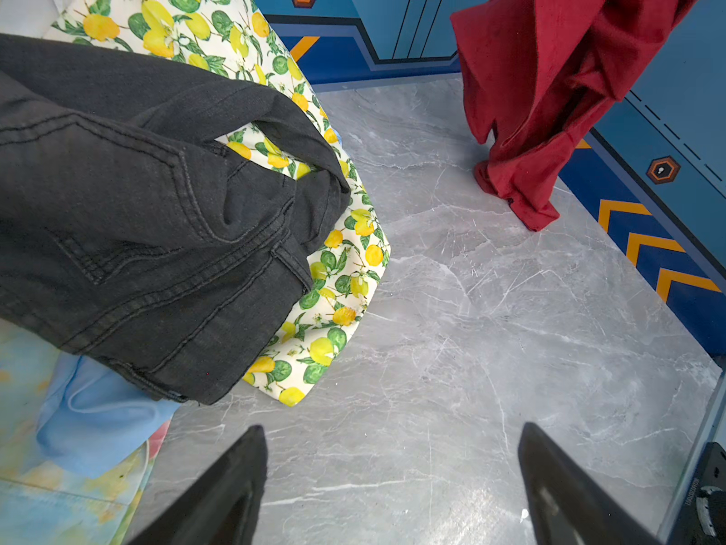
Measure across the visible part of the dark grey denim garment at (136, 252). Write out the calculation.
Real size ≈ 23.2 cm
Edge pixels: (116, 370), (169, 61)
Apparent size = √((169 - 116)² + (370 - 61)²) = 314 px
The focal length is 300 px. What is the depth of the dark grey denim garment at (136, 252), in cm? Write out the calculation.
Depth = focal length · real size / apparent size = 300 · 23.2 / 314 = 22.2 cm
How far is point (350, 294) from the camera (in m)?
0.321
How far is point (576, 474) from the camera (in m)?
0.071
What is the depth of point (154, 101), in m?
0.238
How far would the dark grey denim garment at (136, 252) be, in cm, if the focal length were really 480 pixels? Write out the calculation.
Depth = focal length · real size / apparent size = 480 · 23.2 / 314 = 35.5 cm
